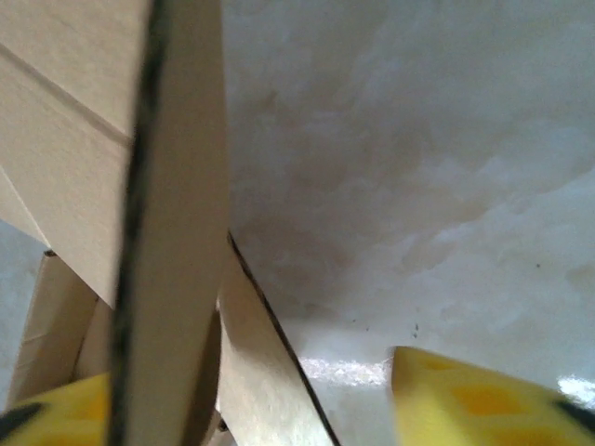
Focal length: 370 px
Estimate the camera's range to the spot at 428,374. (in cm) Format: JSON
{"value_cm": 7.4}
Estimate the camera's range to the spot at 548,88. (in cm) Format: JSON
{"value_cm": 14.6}
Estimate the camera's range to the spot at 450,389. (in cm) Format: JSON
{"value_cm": 6.9}
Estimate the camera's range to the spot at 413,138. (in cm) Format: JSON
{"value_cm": 17.0}
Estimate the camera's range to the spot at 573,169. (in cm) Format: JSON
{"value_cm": 14.6}
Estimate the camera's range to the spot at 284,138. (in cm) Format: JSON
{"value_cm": 19.8}
